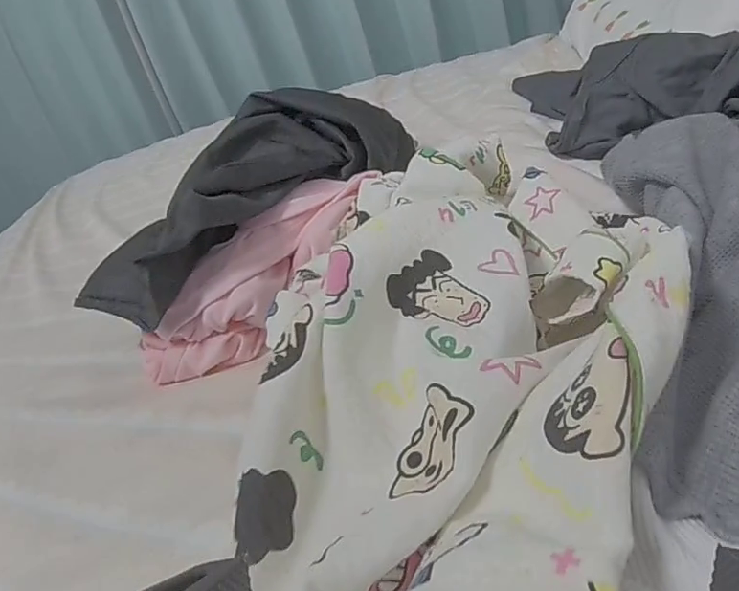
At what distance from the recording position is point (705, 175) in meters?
0.281

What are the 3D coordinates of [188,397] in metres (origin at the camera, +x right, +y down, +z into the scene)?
(-0.138, 0.075, 0.367)

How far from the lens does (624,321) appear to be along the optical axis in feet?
0.514

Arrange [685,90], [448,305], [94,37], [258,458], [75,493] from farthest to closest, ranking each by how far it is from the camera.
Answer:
[94,37] → [685,90] → [75,493] → [448,305] → [258,458]

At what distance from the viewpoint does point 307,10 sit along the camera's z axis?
138.3 centimetres

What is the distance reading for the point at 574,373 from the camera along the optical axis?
168mm

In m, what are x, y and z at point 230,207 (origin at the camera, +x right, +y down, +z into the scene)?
(-0.102, -0.064, 0.363)

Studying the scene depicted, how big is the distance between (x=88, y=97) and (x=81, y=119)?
4.52 inches

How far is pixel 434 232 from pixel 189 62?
64.37 inches

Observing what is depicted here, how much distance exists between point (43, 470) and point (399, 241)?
0.339m

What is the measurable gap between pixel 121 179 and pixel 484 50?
103.5 cm

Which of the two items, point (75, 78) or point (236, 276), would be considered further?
point (75, 78)

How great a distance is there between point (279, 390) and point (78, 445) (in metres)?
0.257

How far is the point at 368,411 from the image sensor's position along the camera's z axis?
0.707 feet

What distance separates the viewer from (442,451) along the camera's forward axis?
0.185 metres

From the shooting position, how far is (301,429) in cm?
21.5

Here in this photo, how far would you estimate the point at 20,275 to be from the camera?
846 millimetres

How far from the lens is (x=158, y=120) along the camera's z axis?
1.737 metres

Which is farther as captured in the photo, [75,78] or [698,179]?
[75,78]

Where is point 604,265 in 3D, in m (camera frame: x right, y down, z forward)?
(0.116, -0.016, 0.228)

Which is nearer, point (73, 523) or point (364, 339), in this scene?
point (364, 339)

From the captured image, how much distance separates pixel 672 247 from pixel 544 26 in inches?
55.25

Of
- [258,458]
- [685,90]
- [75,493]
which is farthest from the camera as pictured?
[685,90]
